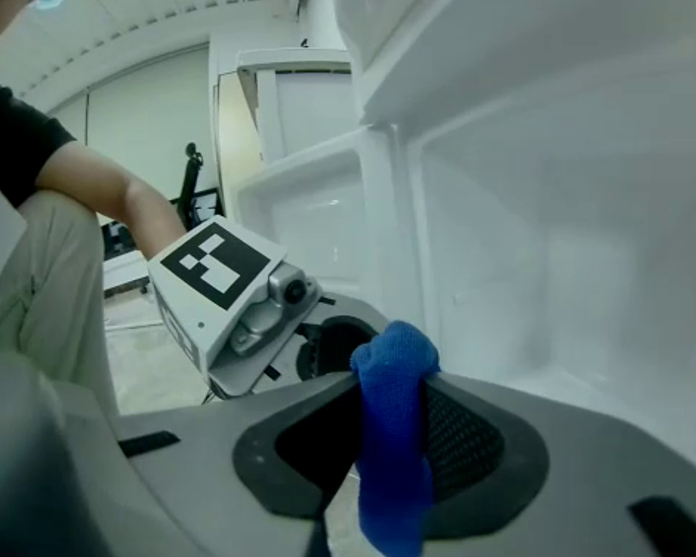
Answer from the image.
Tell me how far into the scene pixel 526,264 sits, measured from the camera.
A) 8.4 inches B) 45.3 inches C) 25.8 inches D) 14.7 inches

A

Camera distance of pixel 307,406?
A) 12.7 inches B) 6.0 inches C) 2.9 inches D) 1.4 inches

C

For this photo, is pixel 542,331 or pixel 570,116 closer to the camera?
A) pixel 542,331 B) pixel 570,116

B

In terms of depth, which comes first from the camera: pixel 541,377 or pixel 572,311?
A) pixel 572,311 B) pixel 541,377

A

Could you work out the distance between pixel 541,377 and pixel 526,264?
A) 6.2 inches B) 1.7 inches C) 3.3 inches

A

